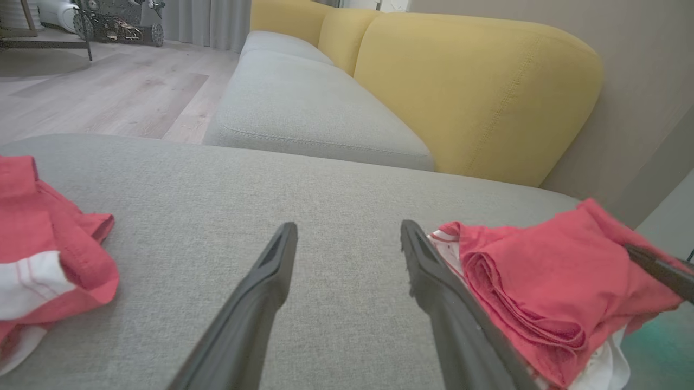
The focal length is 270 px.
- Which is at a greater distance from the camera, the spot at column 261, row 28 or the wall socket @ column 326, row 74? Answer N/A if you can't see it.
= N/A
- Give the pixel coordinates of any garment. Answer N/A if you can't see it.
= column 541, row 275
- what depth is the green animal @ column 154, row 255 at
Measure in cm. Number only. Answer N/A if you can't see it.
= N/A
